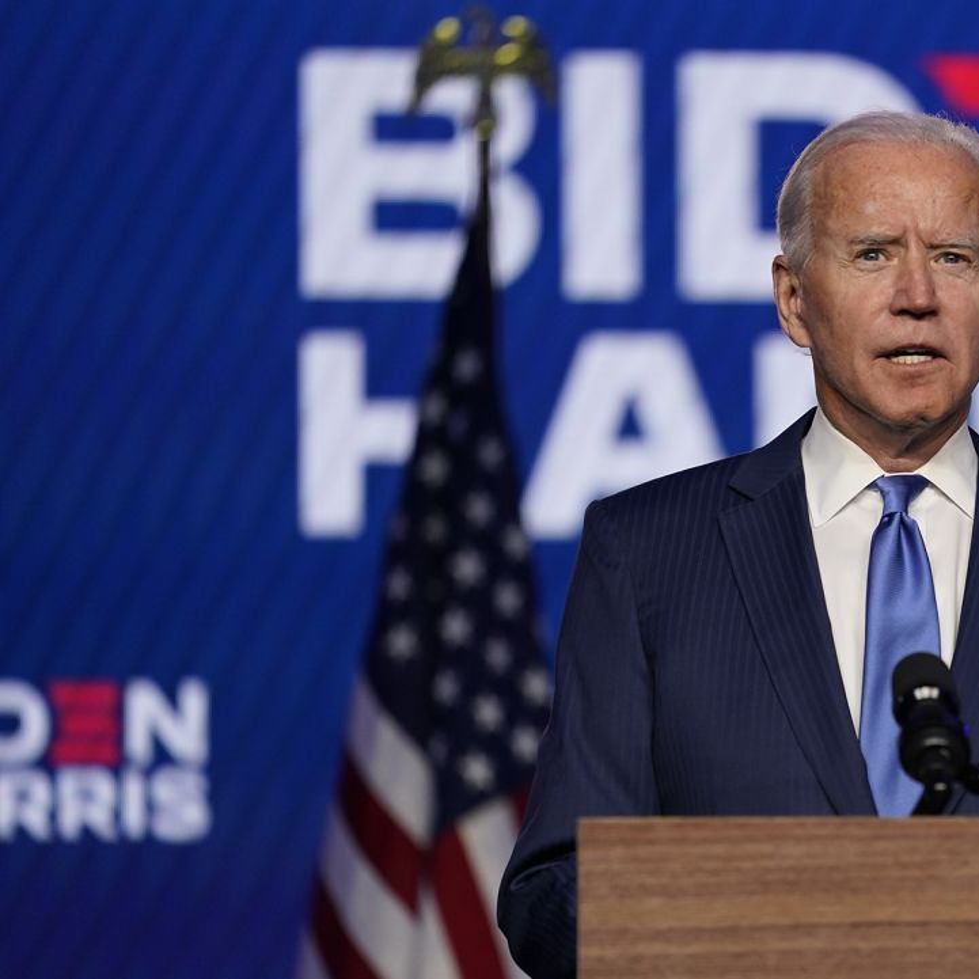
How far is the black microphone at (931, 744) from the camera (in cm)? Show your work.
Edges: (910, 654), (947, 809)
Real span parallel to the image plane ≈ 11.9 cm
Apparent span = √((947 - 910)² + (809 - 654)²) = 159 px
Focal length ≈ 10350 px
Depth = focal length × real span / apparent span = 10350 × 11.9 / 159 = 774.6 cm
